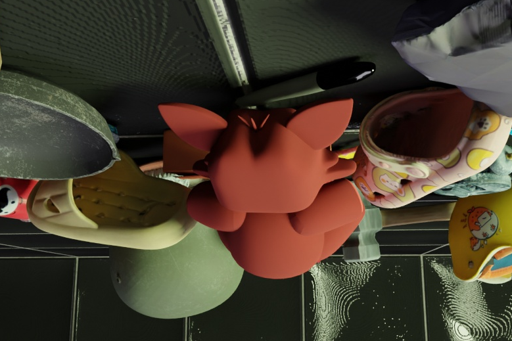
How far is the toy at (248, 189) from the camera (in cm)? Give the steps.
Opposite edges: (165, 166), (356, 166)
Actual size ≈ 16.9 cm
Size in the image = 356 − 165 = 191 px
Focal length ≈ 600 px
Distance = focal length × actual size / size in the image = 600 × 16.9 / 191 = 53.1 cm
